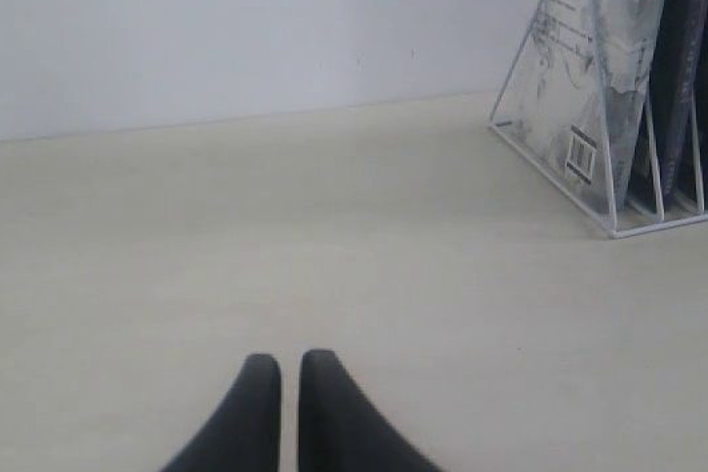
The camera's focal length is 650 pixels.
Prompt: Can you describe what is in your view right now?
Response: I see a mostly empty pale surface against a white wall, with a white wire rack holding books at the upper right and two dark gripper fingers at the bottom.

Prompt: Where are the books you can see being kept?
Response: The books are standing upright in a white wire rack on the table.

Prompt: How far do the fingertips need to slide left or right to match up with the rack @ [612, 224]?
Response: Right 0.222 meters.

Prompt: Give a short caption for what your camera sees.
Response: Wire book rack on a pale tabletop

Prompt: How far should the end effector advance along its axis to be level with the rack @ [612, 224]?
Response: 0.336 meters.

